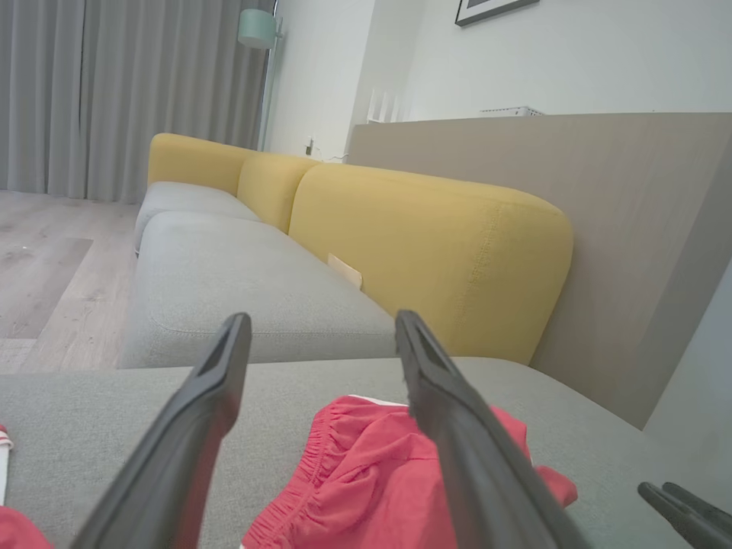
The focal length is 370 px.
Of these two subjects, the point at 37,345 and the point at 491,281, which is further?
the point at 37,345

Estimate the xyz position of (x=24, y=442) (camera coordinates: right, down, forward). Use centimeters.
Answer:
(-27.4, 13.5, 25.5)

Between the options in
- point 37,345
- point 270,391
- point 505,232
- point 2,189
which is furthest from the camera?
point 2,189

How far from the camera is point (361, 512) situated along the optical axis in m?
0.247

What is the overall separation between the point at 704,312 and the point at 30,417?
123.5cm

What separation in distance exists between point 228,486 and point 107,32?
3.728 meters

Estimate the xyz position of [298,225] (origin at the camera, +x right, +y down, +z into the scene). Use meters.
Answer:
(-0.292, -0.212, 1.596)

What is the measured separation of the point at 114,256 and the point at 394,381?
1.846 metres

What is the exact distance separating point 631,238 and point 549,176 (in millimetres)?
260

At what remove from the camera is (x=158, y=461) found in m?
0.059

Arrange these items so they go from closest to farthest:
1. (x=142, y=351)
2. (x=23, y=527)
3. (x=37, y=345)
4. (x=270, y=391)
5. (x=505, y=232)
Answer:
(x=23, y=527) < (x=270, y=391) < (x=142, y=351) < (x=505, y=232) < (x=37, y=345)

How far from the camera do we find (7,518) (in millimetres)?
181

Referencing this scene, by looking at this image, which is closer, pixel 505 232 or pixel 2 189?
pixel 505 232

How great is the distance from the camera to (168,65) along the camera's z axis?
298.5 centimetres

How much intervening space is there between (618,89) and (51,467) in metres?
1.453

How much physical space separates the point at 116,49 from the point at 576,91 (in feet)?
10.790

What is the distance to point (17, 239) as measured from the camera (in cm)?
165.7

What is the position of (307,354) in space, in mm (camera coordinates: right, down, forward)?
(-111, 153, 694)

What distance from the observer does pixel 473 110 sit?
62.52 inches

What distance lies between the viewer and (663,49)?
103.8 cm

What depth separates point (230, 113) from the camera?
3335 mm

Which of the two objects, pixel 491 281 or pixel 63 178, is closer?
pixel 491 281

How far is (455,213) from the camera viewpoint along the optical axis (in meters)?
0.846
